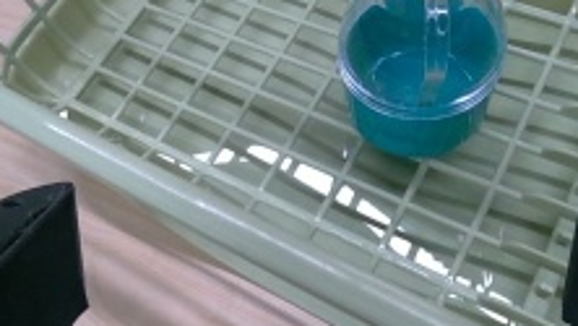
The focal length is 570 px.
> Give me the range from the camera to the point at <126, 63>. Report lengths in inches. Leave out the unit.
12.1
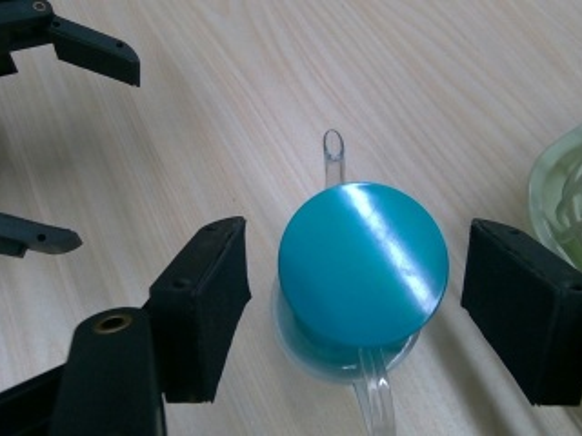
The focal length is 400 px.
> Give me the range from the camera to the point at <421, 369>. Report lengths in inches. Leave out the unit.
7.7
